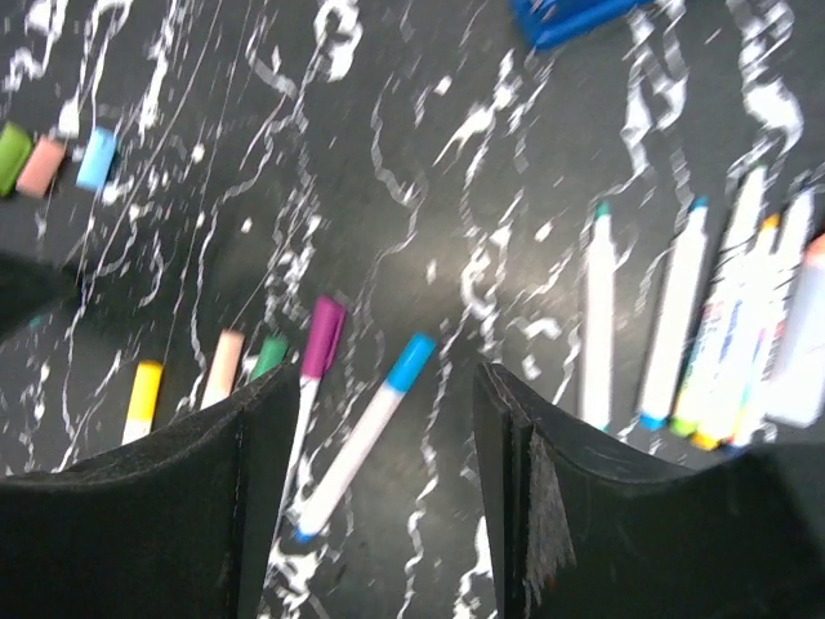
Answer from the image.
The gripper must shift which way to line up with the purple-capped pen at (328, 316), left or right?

I'd say left.

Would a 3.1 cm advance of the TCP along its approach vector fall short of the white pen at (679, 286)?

yes

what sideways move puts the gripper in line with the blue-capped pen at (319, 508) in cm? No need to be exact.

It's 4 cm to the left.

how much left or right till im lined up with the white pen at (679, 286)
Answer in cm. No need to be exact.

Around 14 cm to the right.

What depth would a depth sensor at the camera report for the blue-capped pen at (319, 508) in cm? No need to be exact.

I'd say 26 cm.

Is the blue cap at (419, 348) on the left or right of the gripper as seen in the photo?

Pretty sure it's right.

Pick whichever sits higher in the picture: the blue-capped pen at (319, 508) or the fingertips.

The fingertips are higher in the picture.

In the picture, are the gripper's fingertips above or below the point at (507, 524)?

The gripper's fingertips appear above the point at (507, 524) in the picture.

